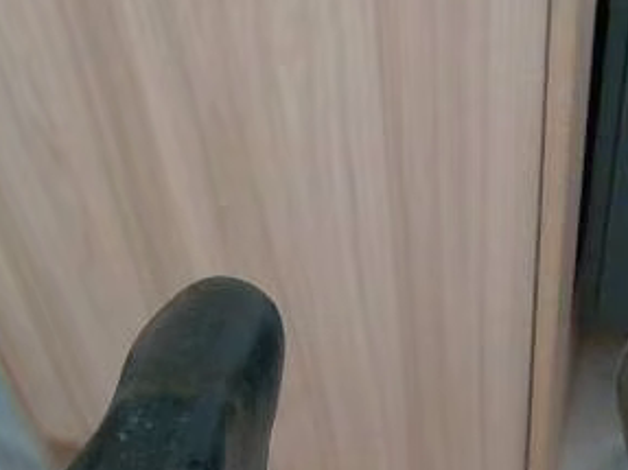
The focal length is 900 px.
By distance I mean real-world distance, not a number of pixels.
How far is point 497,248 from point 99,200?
32.7cm

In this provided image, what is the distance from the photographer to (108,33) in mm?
642

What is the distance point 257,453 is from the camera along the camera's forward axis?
0.310ft

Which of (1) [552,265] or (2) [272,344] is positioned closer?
(2) [272,344]

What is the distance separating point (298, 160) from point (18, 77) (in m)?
0.22

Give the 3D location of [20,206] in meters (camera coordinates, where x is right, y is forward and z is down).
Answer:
(-0.248, 0.785, -0.022)

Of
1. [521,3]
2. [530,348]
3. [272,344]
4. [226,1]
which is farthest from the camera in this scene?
[530,348]

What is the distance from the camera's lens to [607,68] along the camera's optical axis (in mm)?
705

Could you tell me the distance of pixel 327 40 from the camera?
586 mm

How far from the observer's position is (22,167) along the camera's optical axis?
755 millimetres

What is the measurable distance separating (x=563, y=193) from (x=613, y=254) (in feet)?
0.82

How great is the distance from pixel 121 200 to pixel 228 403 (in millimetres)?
681

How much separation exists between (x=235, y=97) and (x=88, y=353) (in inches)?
14.42

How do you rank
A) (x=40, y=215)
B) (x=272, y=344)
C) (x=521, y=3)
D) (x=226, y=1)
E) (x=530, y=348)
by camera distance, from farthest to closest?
(x=40, y=215), (x=530, y=348), (x=226, y=1), (x=521, y=3), (x=272, y=344)

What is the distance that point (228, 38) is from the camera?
2.004 ft

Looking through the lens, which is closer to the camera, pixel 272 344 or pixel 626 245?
pixel 272 344

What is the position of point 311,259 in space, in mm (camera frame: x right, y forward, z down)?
(-1, 709, 20)

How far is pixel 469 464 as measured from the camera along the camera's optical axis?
2.635 feet

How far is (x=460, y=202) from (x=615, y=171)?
20.5cm

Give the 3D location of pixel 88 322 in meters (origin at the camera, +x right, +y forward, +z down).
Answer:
(-0.211, 0.856, 0.084)

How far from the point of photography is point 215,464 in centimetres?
6.7

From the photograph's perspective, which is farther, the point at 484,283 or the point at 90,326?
the point at 90,326

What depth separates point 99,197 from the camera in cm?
74.7
